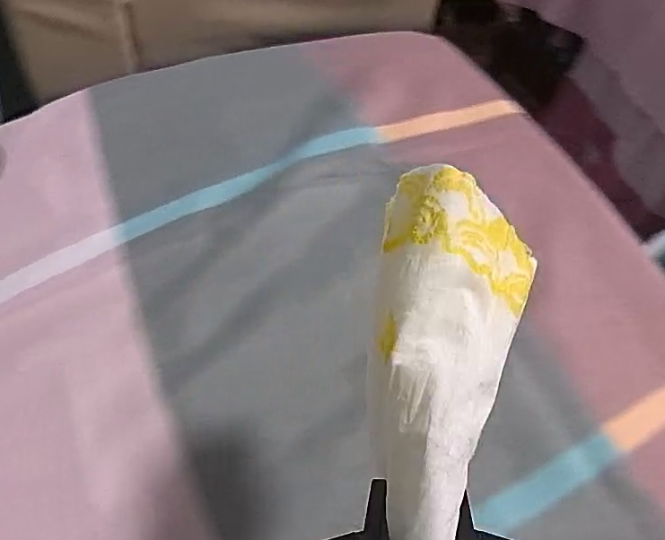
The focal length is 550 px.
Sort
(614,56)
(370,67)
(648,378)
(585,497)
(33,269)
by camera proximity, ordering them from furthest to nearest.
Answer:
(614,56) > (370,67) > (33,269) > (648,378) > (585,497)

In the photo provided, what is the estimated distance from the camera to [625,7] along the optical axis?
537mm

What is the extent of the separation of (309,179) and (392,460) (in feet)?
0.699

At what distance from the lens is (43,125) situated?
33.6cm

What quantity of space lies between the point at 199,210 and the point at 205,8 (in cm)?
86.1

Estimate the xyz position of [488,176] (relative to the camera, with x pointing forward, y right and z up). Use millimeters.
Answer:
(299, 86, 54)

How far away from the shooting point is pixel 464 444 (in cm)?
9.5

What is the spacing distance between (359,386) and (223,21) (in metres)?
0.983

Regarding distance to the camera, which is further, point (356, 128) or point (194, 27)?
point (194, 27)

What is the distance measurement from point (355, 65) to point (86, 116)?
186 mm

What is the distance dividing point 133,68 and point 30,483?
1007mm

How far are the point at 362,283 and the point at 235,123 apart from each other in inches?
5.62

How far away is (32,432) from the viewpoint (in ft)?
0.671

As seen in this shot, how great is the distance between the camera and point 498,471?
0.636ft

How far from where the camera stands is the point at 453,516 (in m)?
0.086

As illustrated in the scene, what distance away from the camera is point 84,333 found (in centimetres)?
23.5

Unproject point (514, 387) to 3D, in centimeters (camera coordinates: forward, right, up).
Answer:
(21.7, 7.6, -4.8)

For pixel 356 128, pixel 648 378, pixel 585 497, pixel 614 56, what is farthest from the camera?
pixel 614 56

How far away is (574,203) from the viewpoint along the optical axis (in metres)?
0.289

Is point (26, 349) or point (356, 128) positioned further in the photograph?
point (356, 128)

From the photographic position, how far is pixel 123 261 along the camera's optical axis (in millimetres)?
259

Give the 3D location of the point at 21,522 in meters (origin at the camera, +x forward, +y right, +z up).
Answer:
(0.180, -0.130, -0.093)

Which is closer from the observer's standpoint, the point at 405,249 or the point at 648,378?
the point at 405,249
